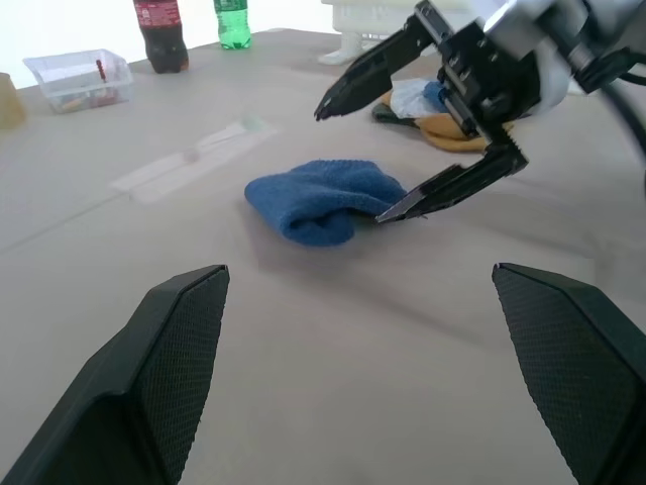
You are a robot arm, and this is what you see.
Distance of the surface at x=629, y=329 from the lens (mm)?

65 mm

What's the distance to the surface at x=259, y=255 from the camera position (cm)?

23.7 cm

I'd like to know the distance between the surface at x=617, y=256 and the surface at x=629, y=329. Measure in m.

0.202 m

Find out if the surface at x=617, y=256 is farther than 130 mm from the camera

Yes

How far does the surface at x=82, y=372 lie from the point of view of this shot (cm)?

6.1 cm

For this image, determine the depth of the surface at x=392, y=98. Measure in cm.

40.7 cm

